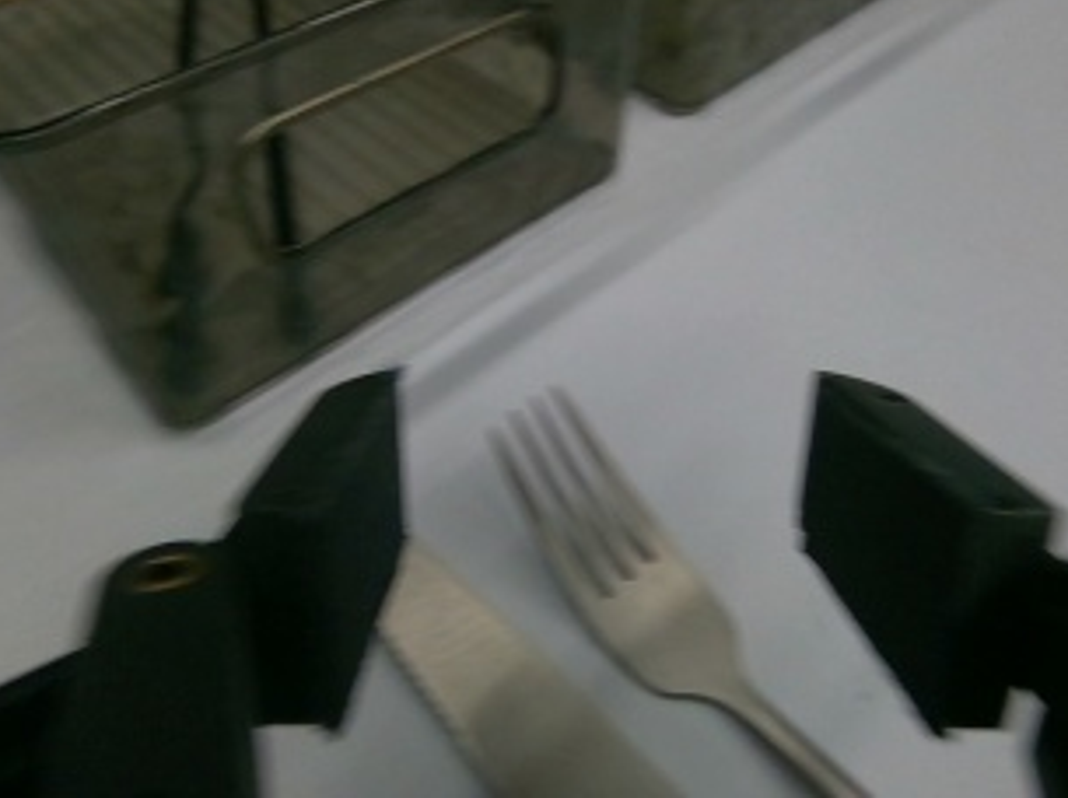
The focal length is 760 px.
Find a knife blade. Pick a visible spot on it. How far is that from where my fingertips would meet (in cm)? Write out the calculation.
Where the fingertips would meet: pixel (604, 428), depth ≈ 11.4 cm
Knife blade: pixel (498, 677), depth ≈ 14.2 cm
Ahead = object depth − fingertip depth = 14.2 − 11.4 = 2.8 cm
Right of the fingertips ≈ -1.7 cm
Down from the fingertips ≈ 4.9 cm
Straight-line distance = √(ahead² + right² + down²) = √(2.8² + (-1.7)² + 4.9²) = 5.9 cm
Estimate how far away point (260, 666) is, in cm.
7.0
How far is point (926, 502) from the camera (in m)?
0.074
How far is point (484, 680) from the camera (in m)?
0.142
